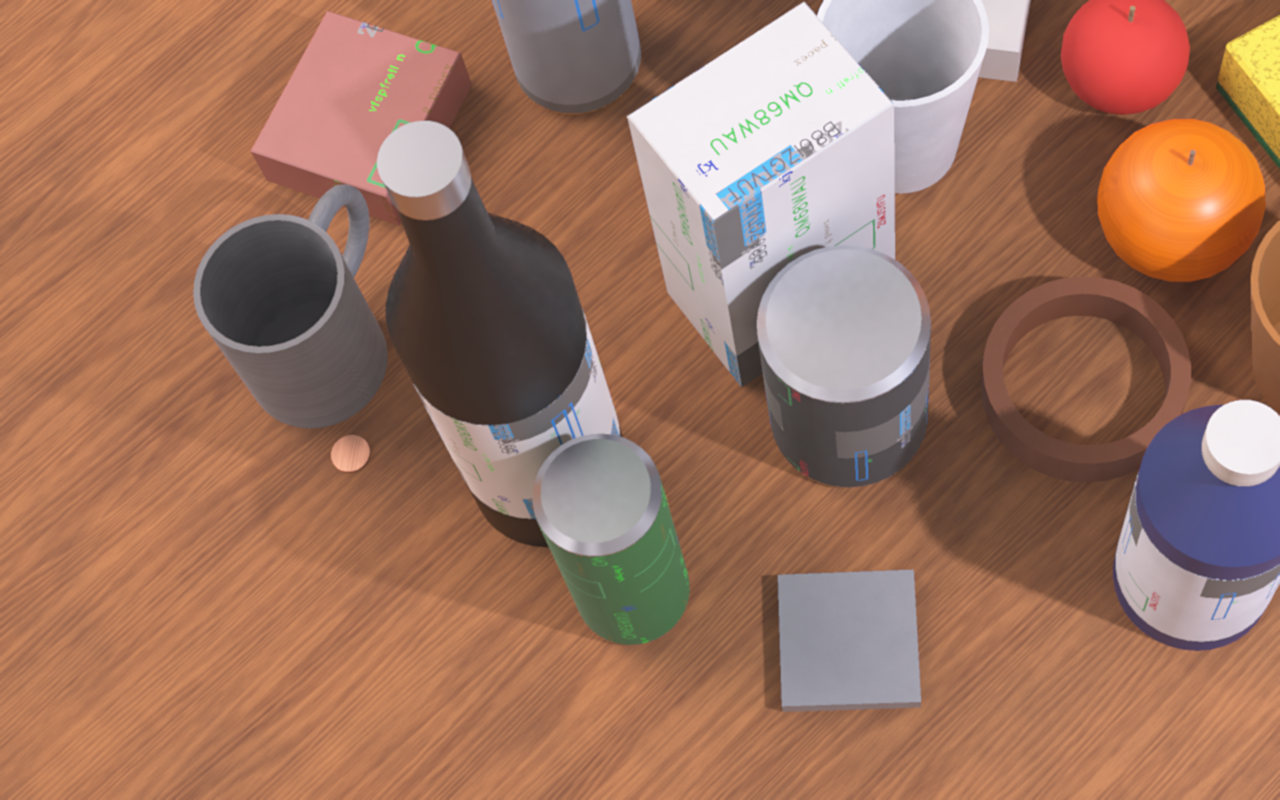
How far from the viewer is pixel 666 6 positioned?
3.627 feet

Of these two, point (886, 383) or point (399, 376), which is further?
point (399, 376)

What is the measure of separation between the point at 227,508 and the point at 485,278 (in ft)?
0.944

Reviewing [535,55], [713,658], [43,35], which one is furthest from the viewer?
[43,35]

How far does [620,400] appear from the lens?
1021 mm

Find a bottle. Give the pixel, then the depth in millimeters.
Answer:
(487, 330), 805 millimeters

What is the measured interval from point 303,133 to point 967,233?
0.333 meters

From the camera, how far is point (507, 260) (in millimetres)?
797

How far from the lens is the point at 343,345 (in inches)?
38.61

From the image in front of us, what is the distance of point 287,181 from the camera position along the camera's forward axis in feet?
3.542

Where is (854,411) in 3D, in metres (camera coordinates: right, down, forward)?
(0.091, 0.005, 0.902)

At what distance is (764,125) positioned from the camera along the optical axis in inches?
34.47

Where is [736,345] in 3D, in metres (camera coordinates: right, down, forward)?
(0.044, -0.025, 0.972)

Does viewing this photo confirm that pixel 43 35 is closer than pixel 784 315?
No

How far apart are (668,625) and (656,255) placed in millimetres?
194

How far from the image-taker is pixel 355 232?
1.034 m

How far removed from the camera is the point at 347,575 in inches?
39.41

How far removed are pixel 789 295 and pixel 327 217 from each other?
0.748 feet
